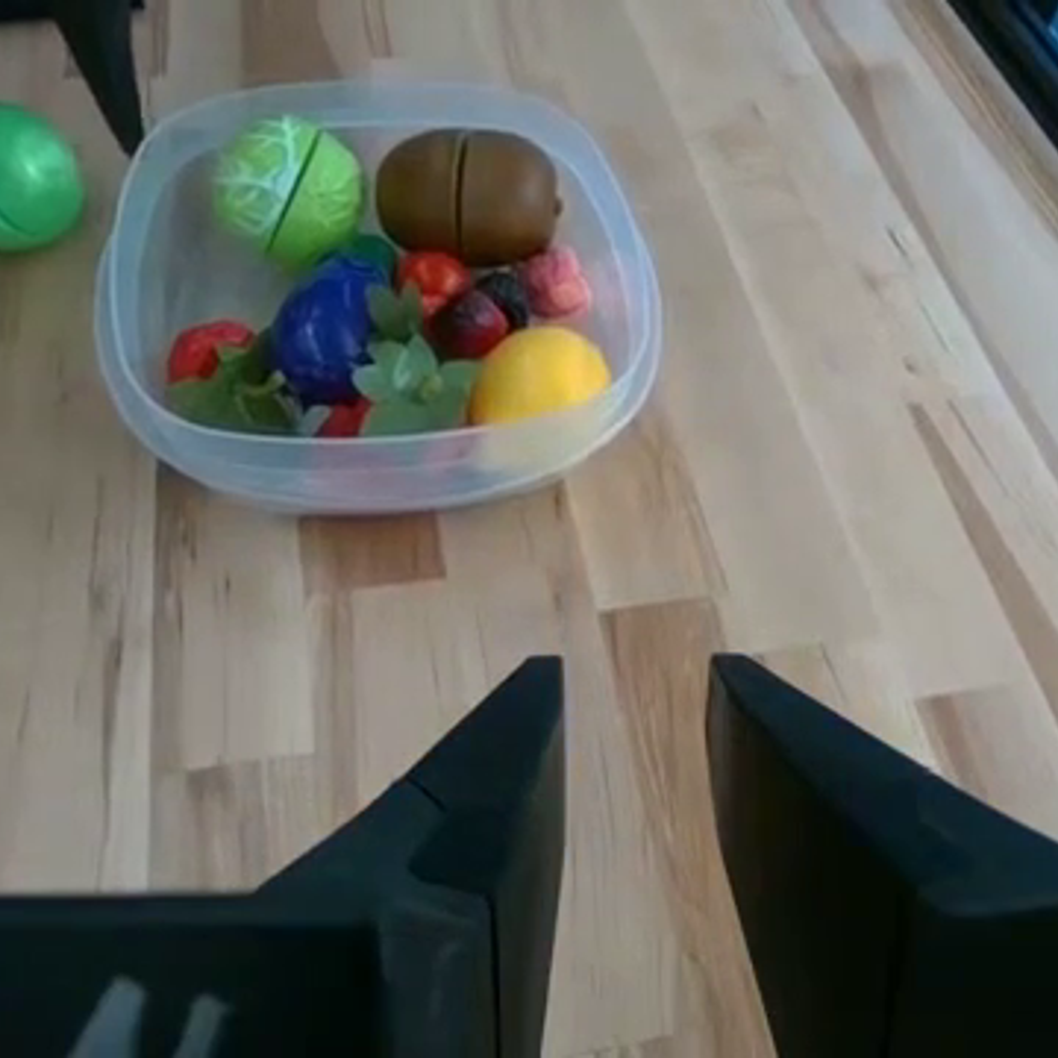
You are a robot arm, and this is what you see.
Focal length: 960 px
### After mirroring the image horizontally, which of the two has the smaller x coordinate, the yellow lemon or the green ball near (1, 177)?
The yellow lemon

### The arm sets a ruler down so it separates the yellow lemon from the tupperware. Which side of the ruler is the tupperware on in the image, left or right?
Left

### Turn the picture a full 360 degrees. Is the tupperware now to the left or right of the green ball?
Right

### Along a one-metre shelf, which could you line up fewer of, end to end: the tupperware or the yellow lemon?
The tupperware

